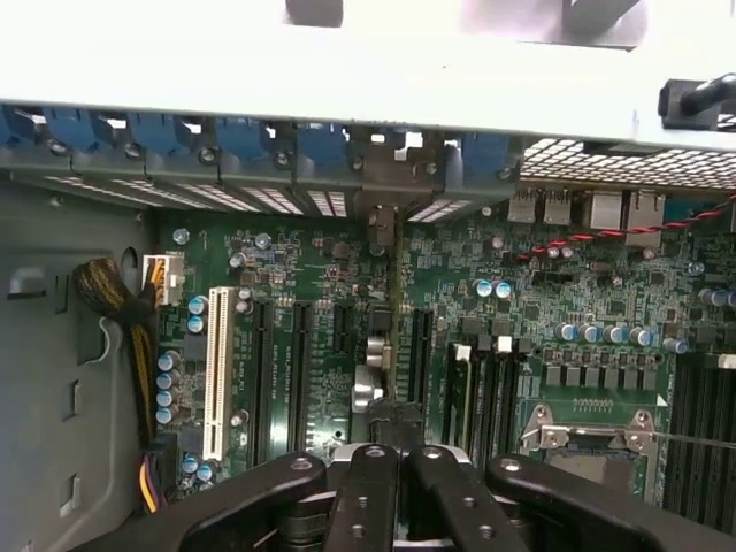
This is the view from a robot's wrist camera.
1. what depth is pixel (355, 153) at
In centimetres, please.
12.3
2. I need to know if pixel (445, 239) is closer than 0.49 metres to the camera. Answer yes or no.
yes
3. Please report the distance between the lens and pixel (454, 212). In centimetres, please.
17.4
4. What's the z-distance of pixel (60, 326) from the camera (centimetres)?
16.6
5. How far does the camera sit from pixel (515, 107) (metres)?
0.084
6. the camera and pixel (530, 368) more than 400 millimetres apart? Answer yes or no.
no
